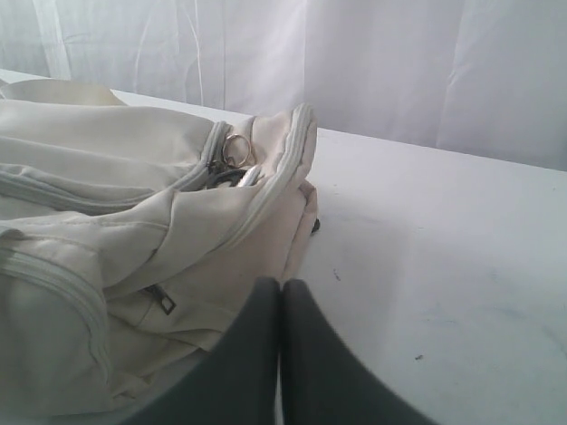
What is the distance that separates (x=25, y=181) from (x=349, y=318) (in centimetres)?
26.3

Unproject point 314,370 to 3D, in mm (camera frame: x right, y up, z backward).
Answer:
(5, -27, -77)

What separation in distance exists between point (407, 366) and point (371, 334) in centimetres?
3.7

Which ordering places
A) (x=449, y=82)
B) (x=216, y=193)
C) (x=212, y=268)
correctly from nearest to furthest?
1. (x=216, y=193)
2. (x=212, y=268)
3. (x=449, y=82)

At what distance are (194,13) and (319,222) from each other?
557 mm

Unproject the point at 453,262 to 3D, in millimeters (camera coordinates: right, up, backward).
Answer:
(173, -50, -461)

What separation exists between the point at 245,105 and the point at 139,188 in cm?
62.7

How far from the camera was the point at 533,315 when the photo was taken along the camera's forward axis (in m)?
0.401

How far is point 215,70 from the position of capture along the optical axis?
2.909 feet

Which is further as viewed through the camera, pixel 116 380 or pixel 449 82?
pixel 449 82

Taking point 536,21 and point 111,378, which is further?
point 536,21

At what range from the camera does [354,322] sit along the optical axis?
381 mm

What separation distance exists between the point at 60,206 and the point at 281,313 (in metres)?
0.231

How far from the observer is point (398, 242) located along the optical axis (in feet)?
1.591

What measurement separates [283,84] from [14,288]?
0.692 metres

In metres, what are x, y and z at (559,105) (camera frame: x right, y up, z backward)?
(0.426, 0.166, -0.693)

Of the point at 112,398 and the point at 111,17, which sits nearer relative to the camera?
the point at 112,398

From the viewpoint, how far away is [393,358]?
1.150 ft

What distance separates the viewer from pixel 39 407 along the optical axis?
10.39 inches

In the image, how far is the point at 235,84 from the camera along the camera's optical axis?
0.884 m

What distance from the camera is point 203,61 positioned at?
0.886m

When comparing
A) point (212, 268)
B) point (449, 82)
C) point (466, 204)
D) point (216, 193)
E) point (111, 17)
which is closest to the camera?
point (216, 193)

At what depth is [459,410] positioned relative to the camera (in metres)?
0.316
